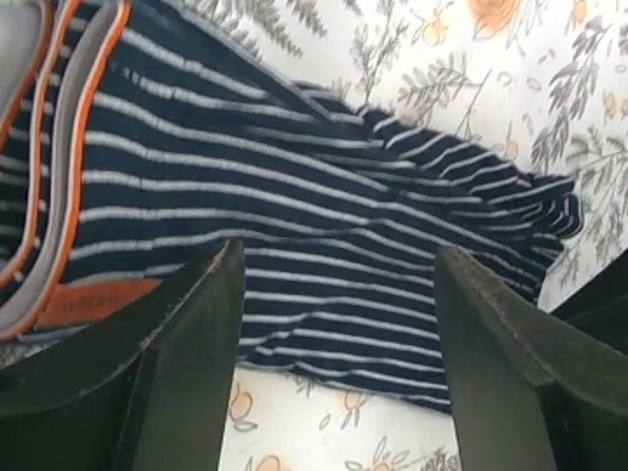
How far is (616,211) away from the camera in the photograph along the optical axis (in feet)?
1.276

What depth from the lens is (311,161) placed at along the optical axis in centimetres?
19.1

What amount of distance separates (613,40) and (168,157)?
0.295m

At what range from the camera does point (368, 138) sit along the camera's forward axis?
22.4cm

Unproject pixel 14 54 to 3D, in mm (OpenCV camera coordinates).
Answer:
(-63, -38, 144)

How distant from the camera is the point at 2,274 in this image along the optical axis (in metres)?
0.129

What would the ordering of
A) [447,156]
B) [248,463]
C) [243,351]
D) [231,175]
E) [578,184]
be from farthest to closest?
[578,184] → [447,156] → [248,463] → [243,351] → [231,175]

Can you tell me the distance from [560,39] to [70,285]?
0.272 metres

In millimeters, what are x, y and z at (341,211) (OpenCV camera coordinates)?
(8, -7, 205)

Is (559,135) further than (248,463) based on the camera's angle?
Yes

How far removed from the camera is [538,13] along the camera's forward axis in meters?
0.305

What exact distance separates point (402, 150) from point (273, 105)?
2.79 inches

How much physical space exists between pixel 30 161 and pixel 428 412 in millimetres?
211

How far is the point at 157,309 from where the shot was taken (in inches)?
4.13

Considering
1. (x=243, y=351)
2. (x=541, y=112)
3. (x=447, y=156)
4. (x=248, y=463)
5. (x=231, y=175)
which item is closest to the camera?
(x=231, y=175)

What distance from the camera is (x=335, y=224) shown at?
206 millimetres

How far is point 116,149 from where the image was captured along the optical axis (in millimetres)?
138

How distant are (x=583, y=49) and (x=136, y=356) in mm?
317

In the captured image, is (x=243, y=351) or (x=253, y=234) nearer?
(x=253, y=234)

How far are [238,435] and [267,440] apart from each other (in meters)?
0.014

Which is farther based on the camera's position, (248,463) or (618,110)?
(618,110)

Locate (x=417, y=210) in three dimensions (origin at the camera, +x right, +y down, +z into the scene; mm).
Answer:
(35, -9, 228)

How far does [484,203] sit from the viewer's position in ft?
0.826
